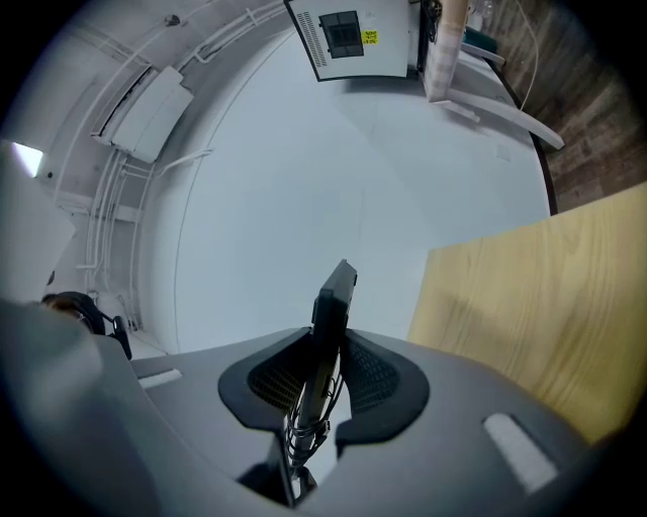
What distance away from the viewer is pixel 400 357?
0.060 meters

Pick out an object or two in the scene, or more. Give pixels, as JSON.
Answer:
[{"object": "electrical cabinet", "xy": [357, 39]}]

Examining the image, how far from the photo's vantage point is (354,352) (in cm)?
8.5

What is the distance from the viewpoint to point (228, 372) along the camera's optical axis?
1.80 inches

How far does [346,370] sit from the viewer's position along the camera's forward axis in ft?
0.310

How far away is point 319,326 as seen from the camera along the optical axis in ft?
0.285

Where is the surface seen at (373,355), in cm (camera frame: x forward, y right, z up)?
(6.7, 2.5, -5.1)

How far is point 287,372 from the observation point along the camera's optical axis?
0.074 m

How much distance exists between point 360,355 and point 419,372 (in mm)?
37

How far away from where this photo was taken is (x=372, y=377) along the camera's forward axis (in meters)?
0.067

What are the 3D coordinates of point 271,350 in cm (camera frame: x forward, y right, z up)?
(6.8, -2.7, -4.8)

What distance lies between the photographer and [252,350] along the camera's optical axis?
0.211ft
